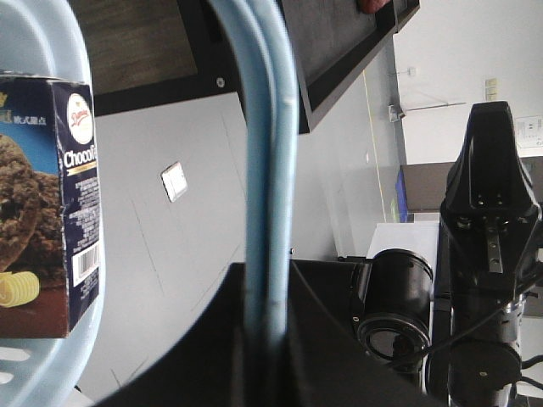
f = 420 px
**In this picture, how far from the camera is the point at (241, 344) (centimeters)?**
8.1

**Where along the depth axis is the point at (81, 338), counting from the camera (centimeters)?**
23.5

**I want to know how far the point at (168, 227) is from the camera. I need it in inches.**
63.4

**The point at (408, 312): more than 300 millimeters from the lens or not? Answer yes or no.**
yes

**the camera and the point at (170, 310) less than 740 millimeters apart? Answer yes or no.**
no

